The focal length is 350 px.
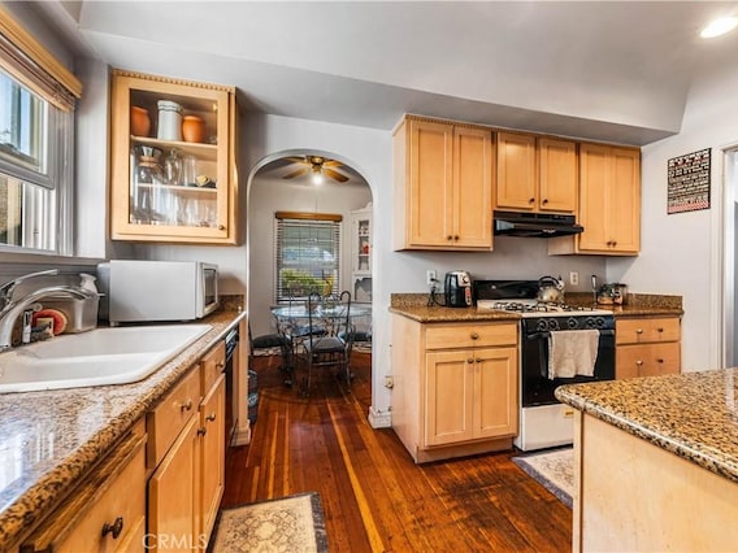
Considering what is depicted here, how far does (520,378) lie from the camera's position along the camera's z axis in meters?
2.20

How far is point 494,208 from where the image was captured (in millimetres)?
2520

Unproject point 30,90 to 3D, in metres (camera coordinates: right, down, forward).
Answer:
(-1.42, -0.78, 1.52)

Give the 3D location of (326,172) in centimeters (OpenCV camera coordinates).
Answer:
(-51, -128, 429)

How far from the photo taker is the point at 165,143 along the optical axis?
2.03 metres

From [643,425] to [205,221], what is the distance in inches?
86.1

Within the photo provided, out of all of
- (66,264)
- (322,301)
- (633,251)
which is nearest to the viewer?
(66,264)

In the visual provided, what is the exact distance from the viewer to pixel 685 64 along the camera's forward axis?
2077 millimetres

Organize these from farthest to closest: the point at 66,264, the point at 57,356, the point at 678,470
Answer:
the point at 66,264 > the point at 57,356 > the point at 678,470

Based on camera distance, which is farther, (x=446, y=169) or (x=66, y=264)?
(x=446, y=169)

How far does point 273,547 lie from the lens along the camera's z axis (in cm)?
150

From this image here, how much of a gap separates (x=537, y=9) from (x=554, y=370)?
2.03m

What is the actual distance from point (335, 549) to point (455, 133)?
97.6 inches

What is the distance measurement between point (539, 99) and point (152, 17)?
2.19 meters

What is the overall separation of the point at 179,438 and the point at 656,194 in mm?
3509

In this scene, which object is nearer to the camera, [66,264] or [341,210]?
[66,264]

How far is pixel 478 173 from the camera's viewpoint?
8.10ft

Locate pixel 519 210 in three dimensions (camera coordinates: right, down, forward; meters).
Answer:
(1.13, -0.49, 2.57)

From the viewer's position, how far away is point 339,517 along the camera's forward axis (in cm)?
168

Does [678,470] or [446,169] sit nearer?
[678,470]

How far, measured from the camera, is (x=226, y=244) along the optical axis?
2.19 m

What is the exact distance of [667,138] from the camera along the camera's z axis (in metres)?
2.62

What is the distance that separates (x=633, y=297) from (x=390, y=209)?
7.28ft
